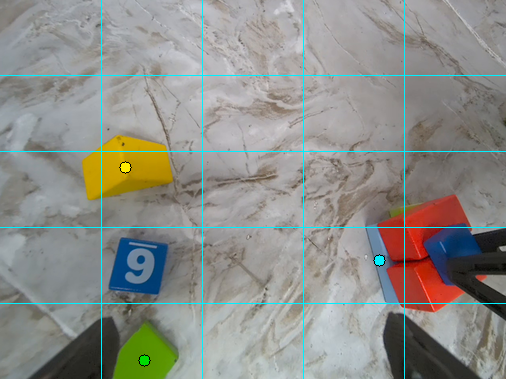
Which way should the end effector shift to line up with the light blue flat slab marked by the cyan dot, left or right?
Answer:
Right
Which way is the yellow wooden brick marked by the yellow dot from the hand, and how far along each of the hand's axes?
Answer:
Left: 80 mm / up: 18 mm / forward: 96 mm
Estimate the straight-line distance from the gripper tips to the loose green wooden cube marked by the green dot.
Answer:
102 mm
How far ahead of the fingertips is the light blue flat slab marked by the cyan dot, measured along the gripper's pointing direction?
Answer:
112 mm
